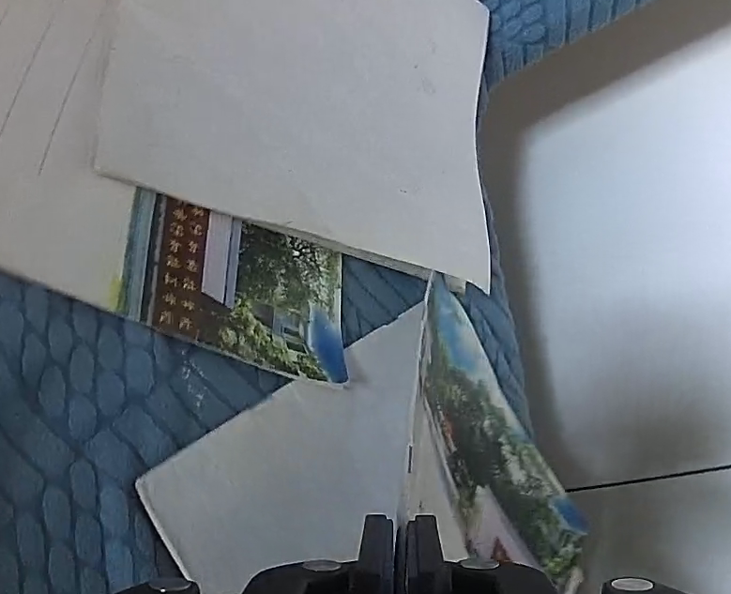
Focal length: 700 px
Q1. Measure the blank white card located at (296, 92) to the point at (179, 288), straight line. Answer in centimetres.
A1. Straight line: 10.4 cm.

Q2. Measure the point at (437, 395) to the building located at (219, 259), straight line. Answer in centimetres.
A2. Straight line: 11.4 cm.

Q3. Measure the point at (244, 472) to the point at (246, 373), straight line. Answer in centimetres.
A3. Straight line: 3.3 cm.

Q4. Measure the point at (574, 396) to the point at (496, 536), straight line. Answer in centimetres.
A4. Straight line: 18.3 cm.

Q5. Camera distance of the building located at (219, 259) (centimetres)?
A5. The depth is 23.7 cm.

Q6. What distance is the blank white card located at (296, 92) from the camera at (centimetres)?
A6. About 28.1 cm from the camera.

